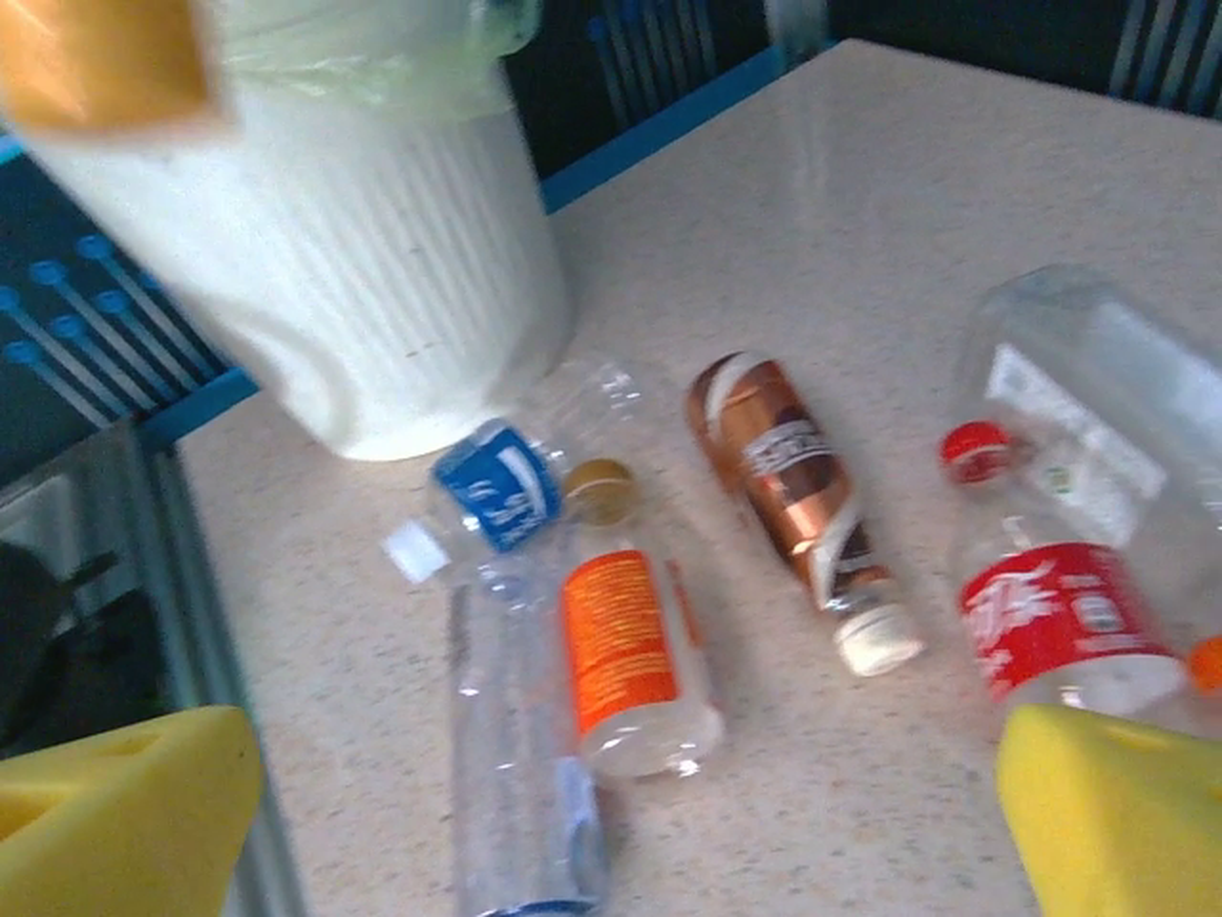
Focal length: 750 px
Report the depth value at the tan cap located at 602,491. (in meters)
The tan cap located at 602,491 sits about 0.376 m away.
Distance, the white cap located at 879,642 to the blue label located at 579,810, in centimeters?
Around 13.8 cm, point to point.
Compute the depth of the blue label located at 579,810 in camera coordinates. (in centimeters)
The blue label located at 579,810 sits about 29.6 cm away.
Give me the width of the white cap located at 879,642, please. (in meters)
My estimate is 0.032 m.
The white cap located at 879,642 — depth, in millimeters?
It's about 303 mm away.
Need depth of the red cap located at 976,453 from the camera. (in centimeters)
It's roughly 33.3 cm from the lens.
